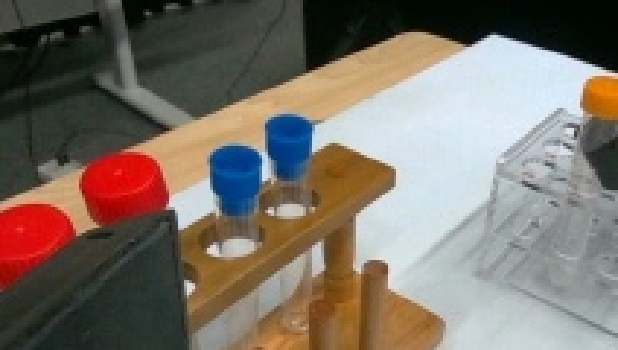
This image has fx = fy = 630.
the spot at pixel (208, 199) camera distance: 40.0 cm
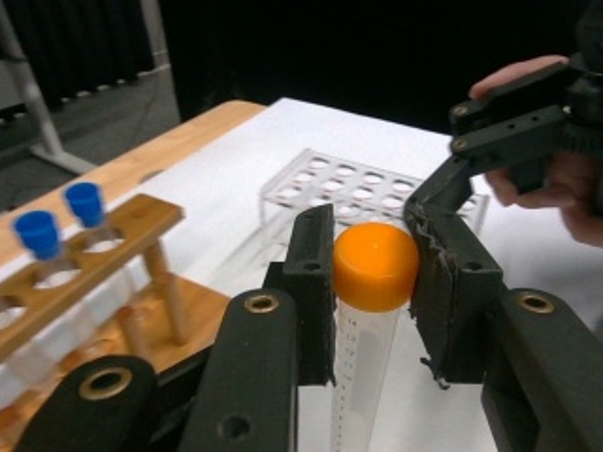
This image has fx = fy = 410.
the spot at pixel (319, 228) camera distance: 9.1 cm
